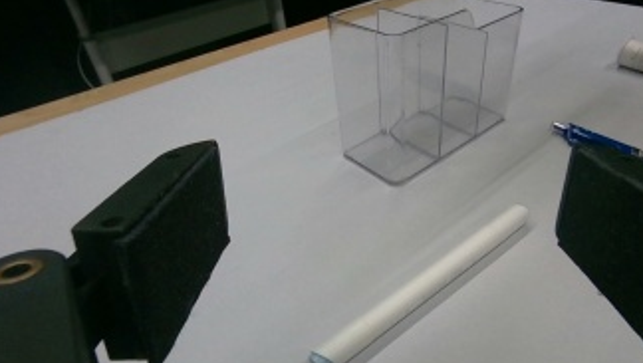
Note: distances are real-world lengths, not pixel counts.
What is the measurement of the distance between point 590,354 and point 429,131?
155 millimetres

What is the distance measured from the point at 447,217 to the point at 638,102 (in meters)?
0.22

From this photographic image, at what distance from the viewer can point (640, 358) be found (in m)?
0.17

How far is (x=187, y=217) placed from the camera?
0.09m

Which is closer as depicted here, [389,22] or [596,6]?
[389,22]

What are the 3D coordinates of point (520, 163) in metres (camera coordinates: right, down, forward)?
(0.139, -0.012, 0.289)

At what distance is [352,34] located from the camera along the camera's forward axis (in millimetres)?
247

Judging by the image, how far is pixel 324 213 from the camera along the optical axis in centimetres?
27.5

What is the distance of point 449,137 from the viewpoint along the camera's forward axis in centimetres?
29.6

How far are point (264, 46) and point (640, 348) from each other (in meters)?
0.52

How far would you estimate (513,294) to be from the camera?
0.21m

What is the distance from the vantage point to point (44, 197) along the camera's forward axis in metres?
0.33

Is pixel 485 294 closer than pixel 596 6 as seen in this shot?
Yes

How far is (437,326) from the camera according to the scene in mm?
200

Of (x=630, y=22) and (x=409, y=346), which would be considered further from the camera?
(x=630, y=22)

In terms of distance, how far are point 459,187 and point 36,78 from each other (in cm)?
180.8

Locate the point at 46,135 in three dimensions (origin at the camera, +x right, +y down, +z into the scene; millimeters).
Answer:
(-241, -40, 402)

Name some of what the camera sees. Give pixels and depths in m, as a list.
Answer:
- white stick (421,288): 0.207 m
